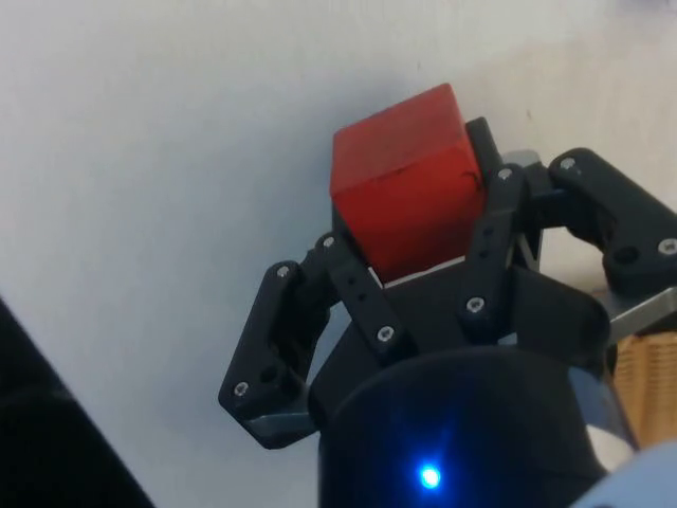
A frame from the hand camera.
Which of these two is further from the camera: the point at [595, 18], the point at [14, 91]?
Of the point at [595, 18] and the point at [14, 91], the camera is farther from the point at [14, 91].
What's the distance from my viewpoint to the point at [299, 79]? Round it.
Looking through the camera, the point at [299, 79] is about 31 centimetres away.
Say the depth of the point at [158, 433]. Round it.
From the lens, the point at [158, 433] is about 47 centimetres away.
